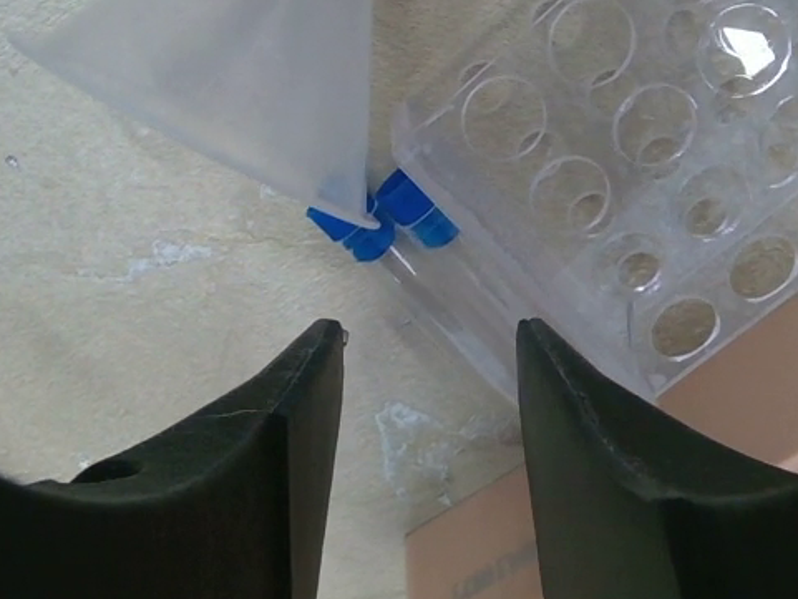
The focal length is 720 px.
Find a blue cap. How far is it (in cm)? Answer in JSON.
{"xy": [405, 203], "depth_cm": 15.7}
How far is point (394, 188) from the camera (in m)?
0.16
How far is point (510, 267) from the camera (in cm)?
17.1
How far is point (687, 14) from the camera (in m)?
0.15
